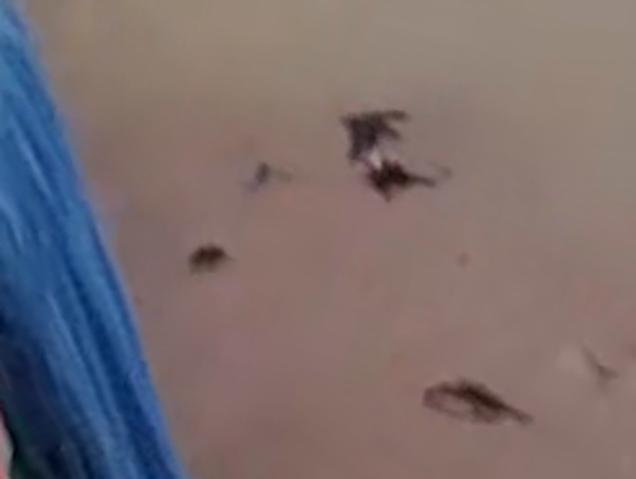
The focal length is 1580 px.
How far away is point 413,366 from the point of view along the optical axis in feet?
5.608

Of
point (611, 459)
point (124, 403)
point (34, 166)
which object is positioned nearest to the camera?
point (34, 166)

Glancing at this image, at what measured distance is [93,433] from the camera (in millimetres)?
761

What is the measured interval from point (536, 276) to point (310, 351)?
0.274 metres

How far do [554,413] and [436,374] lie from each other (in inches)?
5.26

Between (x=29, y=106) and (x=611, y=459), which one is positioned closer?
(x=29, y=106)

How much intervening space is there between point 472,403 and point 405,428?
7.7cm

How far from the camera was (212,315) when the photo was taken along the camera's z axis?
171.5 cm

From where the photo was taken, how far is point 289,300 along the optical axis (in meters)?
1.751

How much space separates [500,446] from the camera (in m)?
1.676

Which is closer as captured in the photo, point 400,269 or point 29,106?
point 29,106

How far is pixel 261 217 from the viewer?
183.1 centimetres

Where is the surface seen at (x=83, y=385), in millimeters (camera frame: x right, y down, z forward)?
(-108, 68, 743)

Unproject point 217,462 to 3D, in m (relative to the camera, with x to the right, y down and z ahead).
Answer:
(-0.105, 0.235, 1.677)

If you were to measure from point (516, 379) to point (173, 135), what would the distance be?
0.510 metres

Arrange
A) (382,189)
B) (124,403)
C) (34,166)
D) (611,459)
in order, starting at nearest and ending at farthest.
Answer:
(34,166) < (124,403) < (611,459) < (382,189)

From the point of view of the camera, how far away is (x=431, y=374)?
170.6cm

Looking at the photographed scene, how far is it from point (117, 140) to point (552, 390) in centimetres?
58.4

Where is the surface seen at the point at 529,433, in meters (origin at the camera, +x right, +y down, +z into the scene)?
(0.225, 0.207, 1.676)

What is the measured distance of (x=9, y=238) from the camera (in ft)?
2.162

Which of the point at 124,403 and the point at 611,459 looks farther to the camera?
the point at 611,459

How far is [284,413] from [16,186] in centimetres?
104.1

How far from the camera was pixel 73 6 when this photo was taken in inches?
86.33
